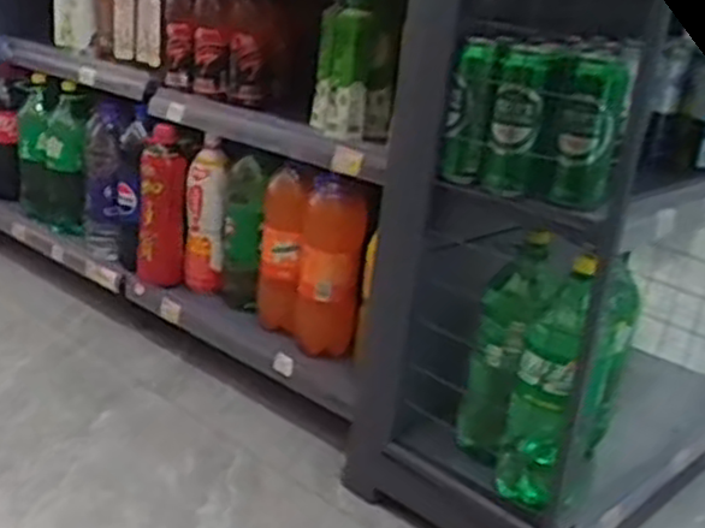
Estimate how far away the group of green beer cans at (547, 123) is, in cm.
103.0
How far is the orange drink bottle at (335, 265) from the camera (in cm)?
148.1
